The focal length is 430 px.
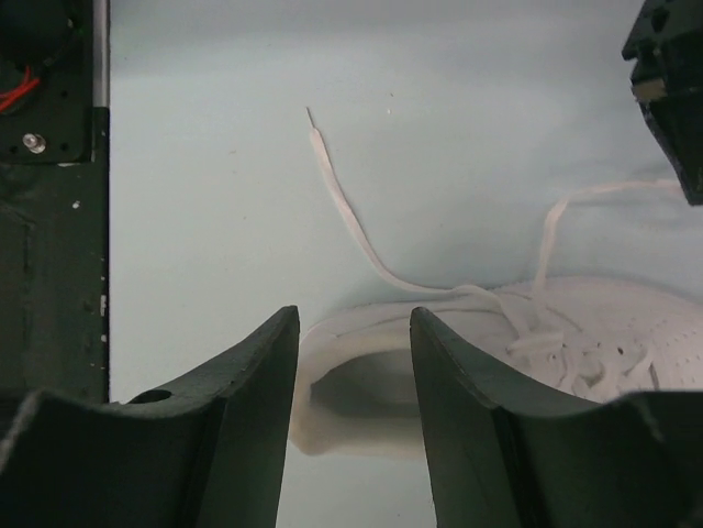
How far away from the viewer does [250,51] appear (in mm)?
320

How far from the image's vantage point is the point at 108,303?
0.320 m

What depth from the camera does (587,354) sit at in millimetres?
217

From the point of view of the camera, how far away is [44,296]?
0.320 metres

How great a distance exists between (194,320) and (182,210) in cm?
8.2

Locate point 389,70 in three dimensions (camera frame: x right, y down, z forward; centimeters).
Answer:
(2.4, -14.3, 31.2)

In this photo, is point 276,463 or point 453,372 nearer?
point 453,372

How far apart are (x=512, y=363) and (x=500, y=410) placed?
0.145 meters

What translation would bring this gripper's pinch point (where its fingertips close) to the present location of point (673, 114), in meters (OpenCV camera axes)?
(0.128, -0.077, 0.020)

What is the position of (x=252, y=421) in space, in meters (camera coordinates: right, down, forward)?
(-0.021, 0.031, 0.085)

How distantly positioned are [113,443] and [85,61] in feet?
1.213

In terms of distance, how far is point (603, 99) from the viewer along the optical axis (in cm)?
30.2

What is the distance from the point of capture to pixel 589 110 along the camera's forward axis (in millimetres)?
302

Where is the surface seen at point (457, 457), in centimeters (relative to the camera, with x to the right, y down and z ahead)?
(1.9, 3.6, 8.1)

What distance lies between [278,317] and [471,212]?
0.211 m

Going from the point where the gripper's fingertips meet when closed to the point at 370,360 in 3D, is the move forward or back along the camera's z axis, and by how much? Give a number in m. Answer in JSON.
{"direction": "forward", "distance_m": 0.131}

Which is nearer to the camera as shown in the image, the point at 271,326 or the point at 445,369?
the point at 445,369

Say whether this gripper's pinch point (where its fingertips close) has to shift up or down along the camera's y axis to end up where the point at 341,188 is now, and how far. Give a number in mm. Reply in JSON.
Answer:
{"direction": "up", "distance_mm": 73}

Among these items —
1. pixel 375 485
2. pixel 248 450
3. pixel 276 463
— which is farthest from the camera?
pixel 375 485

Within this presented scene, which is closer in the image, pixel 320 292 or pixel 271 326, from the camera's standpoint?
pixel 271 326

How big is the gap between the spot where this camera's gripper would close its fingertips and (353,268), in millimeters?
160

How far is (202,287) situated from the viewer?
315 millimetres

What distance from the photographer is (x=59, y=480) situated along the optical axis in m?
0.037

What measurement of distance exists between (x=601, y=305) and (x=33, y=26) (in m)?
0.413

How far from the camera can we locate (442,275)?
0.999 ft

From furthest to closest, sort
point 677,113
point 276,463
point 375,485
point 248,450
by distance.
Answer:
1. point 375,485
2. point 677,113
3. point 276,463
4. point 248,450

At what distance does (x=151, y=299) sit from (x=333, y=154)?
0.173m
